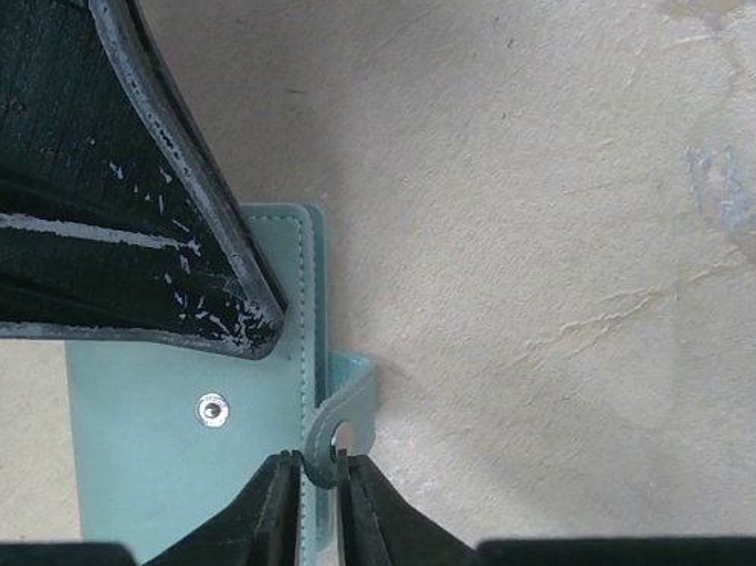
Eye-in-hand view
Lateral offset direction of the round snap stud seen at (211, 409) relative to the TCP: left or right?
left
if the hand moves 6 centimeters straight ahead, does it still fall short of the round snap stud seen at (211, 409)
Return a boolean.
false
